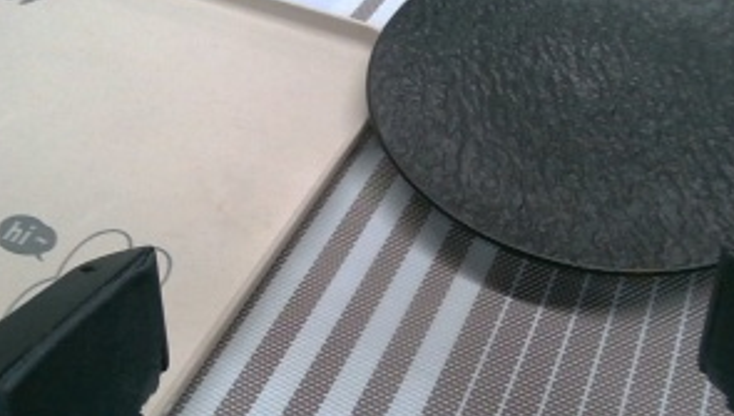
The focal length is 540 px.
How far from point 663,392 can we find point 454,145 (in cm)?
12.9

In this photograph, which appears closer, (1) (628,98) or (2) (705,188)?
(2) (705,188)

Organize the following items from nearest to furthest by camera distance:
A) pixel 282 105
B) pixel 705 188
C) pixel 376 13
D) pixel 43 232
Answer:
pixel 705 188
pixel 43 232
pixel 282 105
pixel 376 13

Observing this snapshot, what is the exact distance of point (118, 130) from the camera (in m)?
0.286

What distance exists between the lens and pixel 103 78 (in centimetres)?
30.9

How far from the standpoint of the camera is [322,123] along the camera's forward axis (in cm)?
27.9

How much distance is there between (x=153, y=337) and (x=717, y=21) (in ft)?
1.033

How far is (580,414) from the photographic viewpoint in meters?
0.190

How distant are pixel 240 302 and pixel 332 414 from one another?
57mm

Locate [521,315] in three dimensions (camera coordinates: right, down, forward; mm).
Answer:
(62, 43, 213)

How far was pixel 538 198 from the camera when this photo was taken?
22.8 cm

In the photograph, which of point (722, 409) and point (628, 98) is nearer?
point (722, 409)

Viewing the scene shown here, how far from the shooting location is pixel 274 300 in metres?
0.225

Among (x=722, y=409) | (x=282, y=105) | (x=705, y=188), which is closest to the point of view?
(x=722, y=409)

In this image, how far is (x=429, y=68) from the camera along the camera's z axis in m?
0.274

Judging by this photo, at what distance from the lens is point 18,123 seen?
0.293 meters

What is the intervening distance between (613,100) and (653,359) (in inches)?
5.02

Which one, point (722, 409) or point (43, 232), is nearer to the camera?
point (722, 409)

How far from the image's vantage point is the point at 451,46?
0.929 feet

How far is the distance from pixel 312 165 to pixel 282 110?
41 mm

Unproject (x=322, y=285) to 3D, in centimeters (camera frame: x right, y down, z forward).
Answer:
(-1.9, 3.3, 22.7)

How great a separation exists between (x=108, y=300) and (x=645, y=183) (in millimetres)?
224

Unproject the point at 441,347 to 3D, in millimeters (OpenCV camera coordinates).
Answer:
(29, 54, 208)
